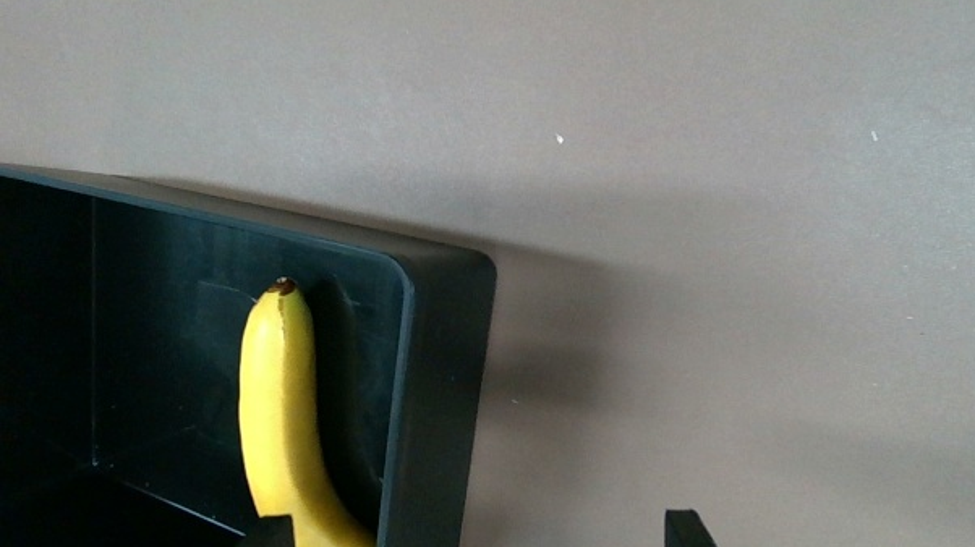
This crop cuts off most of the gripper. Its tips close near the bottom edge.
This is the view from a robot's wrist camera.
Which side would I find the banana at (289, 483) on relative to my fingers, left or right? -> left
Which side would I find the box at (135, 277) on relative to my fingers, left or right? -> left
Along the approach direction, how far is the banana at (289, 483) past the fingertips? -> 6.9 inches
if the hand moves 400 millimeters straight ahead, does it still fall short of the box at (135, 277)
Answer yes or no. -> no
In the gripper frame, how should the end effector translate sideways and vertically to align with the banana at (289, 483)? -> left 4.6 inches, down 2.5 inches
